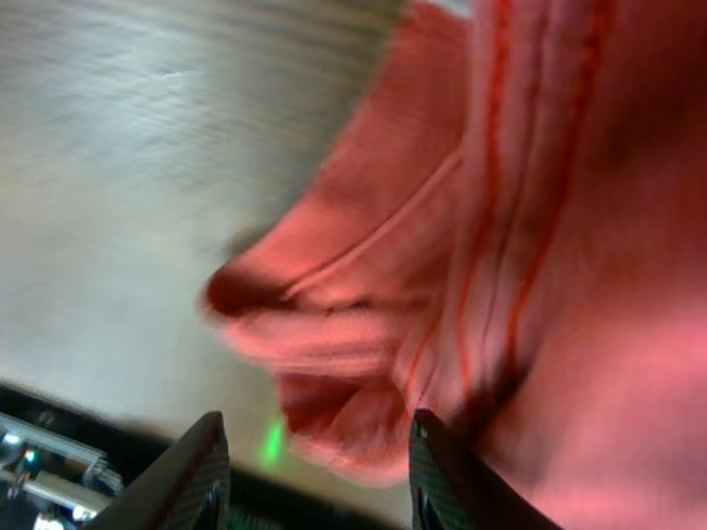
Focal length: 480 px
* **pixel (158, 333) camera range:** 15.4 centimeters.
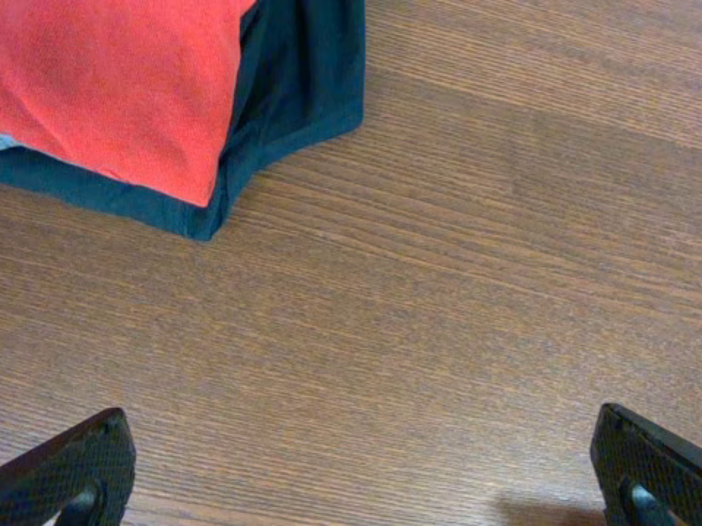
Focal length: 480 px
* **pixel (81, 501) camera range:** 8.3 centimeters.
